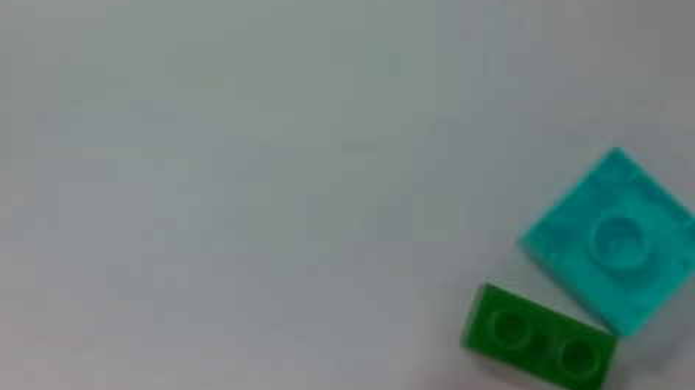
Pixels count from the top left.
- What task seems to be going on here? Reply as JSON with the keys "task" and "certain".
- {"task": "picking up or arranging toy building bricks", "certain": false}
- Between the teal block at x=610, y=239 and the green block at x=536, y=343, what's the distance? In centimeters, please. Roughly is fine.
- 3 cm
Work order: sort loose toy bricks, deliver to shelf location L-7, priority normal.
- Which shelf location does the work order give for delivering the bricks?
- The work order gives shelf location L-7.
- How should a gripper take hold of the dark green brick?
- Gently, across its two long sides.
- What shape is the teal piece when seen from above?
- It looks square, with a round stud in the middle.
